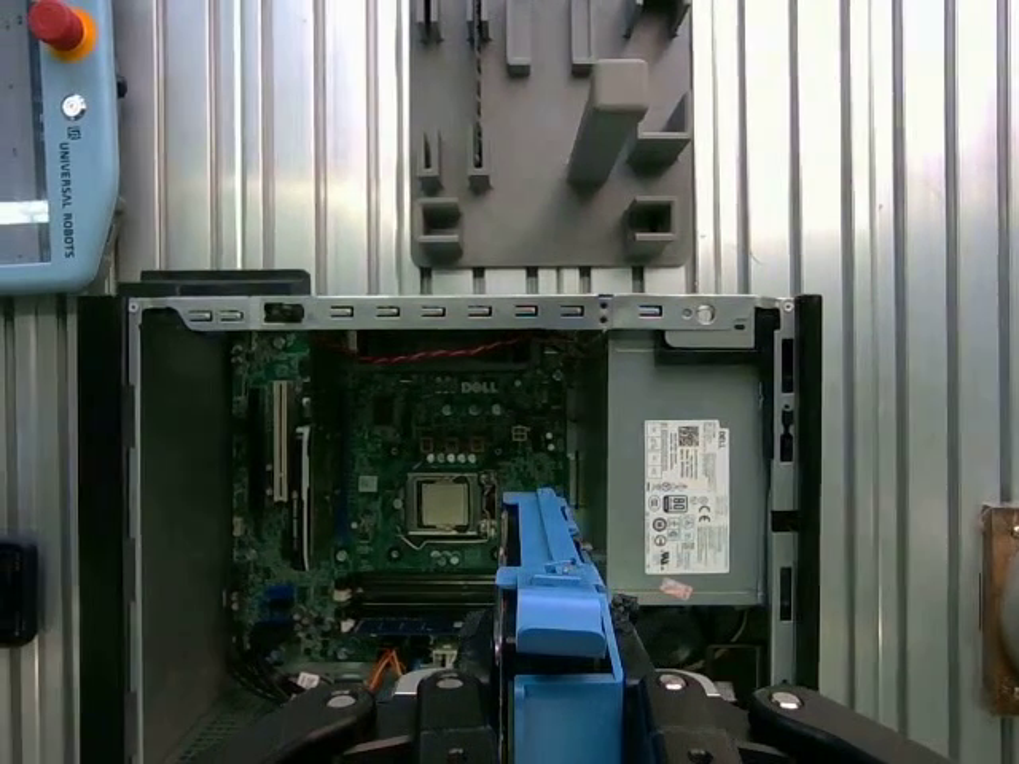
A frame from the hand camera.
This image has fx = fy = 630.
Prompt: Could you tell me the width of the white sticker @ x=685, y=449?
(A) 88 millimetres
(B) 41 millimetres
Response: (B) 41 millimetres

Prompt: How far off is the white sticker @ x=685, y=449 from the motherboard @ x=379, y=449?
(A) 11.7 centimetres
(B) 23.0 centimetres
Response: (B) 23.0 centimetres

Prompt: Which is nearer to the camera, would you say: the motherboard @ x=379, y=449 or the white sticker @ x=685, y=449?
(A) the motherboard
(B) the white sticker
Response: (B) the white sticker

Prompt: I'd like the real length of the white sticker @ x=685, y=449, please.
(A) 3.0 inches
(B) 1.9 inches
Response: (A) 3.0 inches

